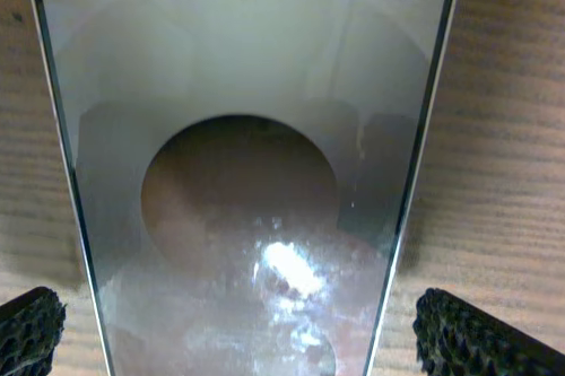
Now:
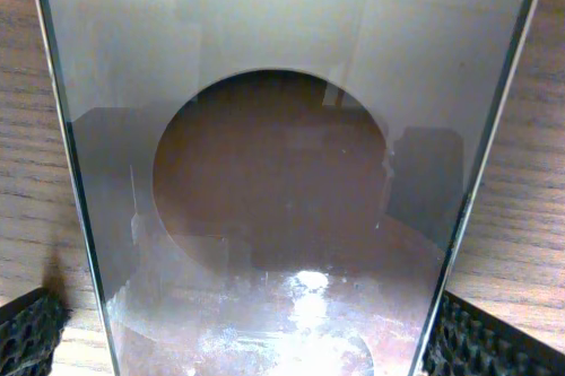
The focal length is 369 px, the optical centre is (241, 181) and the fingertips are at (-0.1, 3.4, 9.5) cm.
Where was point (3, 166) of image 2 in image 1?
[12, 191]
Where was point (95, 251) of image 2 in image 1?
[95, 263]
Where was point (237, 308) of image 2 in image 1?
[215, 310]
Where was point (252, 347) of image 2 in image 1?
[229, 343]
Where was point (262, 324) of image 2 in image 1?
[238, 323]
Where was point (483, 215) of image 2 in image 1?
[421, 224]
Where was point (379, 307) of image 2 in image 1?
[336, 306]
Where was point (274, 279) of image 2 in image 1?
[245, 284]
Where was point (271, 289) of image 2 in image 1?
[244, 293]
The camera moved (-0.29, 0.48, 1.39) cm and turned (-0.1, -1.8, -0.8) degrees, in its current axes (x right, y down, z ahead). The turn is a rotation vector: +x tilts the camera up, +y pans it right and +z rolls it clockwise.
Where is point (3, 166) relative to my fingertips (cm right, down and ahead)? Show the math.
In image 1: (12, 191)
Lens distortion: small
Corrected for the turn = (12, 191) rotated by (0.1, 1.8, 0.8) degrees = (28, 187)
Disparity in x = 28 - 3 = 25 px
Pixels from centre = 28 - 241 = -213 px
Depth = (focal length × move right - pixels from centre × move ahead) / disparity = (369 × (-0.29) - (-213) × 1.39) / 25 = (-107.01 - (-296.07)) / 25 = 189.06 / 25 = 7.6 cm
Right of the camera = (x - centre x) × depth / focal length = (3 - 241) × 7.6 / 369 = -4.9 cm
Down from the camera = (y - centre y) × depth / focal length = (166 - 181) × 7.6 / 369 = -0.3 cm
Offset = (right, down, depth) - fingertips = (-4.9, -0.3, 7.6) - (-0.1, 3.4, 9.5) = (-4.8, -3.7, -1.9) cm
Is that point where the fingertips would close? no
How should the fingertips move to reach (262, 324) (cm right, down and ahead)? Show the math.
In image 1: (238, 323)
Lens distortion: small
Corrected for the turn = (238, 323) rotated by (0.1, 1.8, 0.8) degrees = (248, 322)
Disparity in x = 248 - 262 = -14 px
Pixels from centre = 248 - 241 = 7 px
Depth = (focal length × move right - pixels from centre × move ahead) / disparity = (369 × (-0.29) - 7 × 1.39) / (-14) = (-107.01 - 9.73) / (-14) = -116.74 / (-14) = 8.3 cm
Right of the camera = (x - centre x) × depth / focal length = (262 - 241) × 8.3 / 369 = 0.5 cm
Down from the camera = (y - centre y) × depth / focal length = (324 - 181) × 8.3 / 369 = 3.2 cm
Offset = (right, down, depth) - fingertips = (0.5, 3.2, 8.3) - (-0.1, 3.4, 9.5) = (0.6, -0.2, -1.2) cm
Is that point where the fingertips would close? yes
